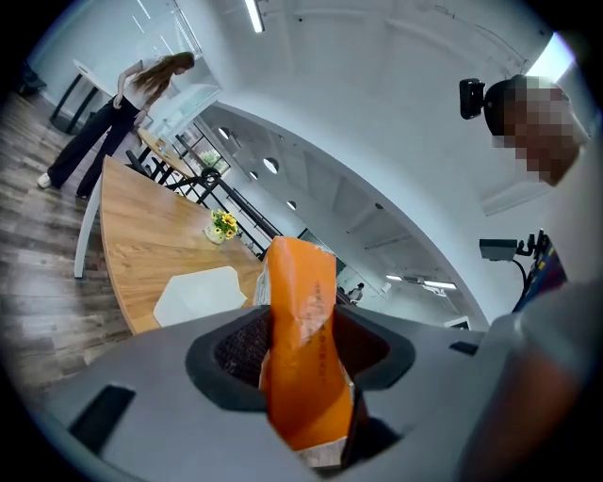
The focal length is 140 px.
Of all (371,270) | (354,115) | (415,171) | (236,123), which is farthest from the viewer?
(371,270)

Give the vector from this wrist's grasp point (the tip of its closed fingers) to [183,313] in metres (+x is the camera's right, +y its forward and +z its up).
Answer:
(-0.224, 0.089, -0.086)

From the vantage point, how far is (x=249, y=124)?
3.84 meters

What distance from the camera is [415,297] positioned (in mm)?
4396

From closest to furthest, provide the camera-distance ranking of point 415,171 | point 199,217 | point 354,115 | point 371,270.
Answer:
point 199,217, point 415,171, point 354,115, point 371,270

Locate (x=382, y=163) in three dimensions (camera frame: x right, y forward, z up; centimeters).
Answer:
(99.7, 146.5, 91.1)

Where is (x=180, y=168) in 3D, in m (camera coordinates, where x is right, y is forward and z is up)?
(-1.418, 1.279, 0.833)

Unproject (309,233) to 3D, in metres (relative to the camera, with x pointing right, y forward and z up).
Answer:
(0.382, 6.089, 0.192)

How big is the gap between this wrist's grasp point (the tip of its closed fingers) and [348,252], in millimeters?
6071

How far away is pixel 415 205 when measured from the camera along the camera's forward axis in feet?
4.37

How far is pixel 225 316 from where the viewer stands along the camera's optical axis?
66 millimetres

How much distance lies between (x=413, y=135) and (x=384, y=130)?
0.43 m

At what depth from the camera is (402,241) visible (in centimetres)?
379.8

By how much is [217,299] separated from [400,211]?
1692 mm

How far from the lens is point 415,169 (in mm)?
1418

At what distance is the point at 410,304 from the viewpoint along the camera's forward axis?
4385mm

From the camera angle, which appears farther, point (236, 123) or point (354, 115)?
point (236, 123)

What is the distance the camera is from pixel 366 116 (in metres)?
1.59

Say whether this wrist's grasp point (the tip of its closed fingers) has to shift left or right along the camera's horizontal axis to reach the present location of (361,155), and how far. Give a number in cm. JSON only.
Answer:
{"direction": "right", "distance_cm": 72.3}

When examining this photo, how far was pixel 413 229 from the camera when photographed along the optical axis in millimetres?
1343

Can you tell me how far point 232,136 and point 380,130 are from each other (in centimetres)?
485.9

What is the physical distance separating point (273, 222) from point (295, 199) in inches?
54.76

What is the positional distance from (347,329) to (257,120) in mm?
2752

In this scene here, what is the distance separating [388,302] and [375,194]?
5678 millimetres

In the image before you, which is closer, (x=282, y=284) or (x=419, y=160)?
(x=282, y=284)

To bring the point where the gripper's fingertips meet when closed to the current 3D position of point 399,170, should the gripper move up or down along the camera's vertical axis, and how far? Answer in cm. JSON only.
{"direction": "up", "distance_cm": 87.9}

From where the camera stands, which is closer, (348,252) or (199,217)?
(199,217)
